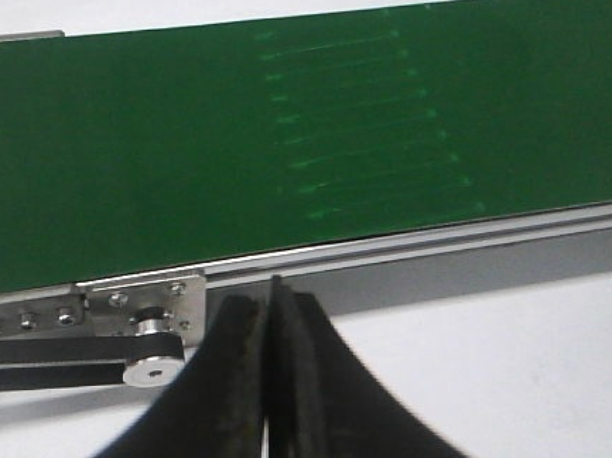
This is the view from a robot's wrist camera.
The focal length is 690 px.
**Is the surface at x=250, y=192 or is the surface at x=570, y=349 the farther one from the camera? Reply in plain English.**
Of the two, the surface at x=250, y=192 and the surface at x=570, y=349, the farther is the surface at x=570, y=349.

**In this image, which is closer: the surface at x=595, y=402 or the surface at x=132, y=228? Reply in plain English.**
Of the surface at x=595, y=402 and the surface at x=132, y=228, nearest the camera position is the surface at x=132, y=228.

**Is the surface at x=27, y=256 located more distant from the camera compared to the surface at x=599, y=119? Yes or no?**
no

**distance from camera to the surface at x=532, y=337? Reply in plain English.**
The estimated depth of the surface at x=532, y=337 from the camera is 36.3 centimeters.

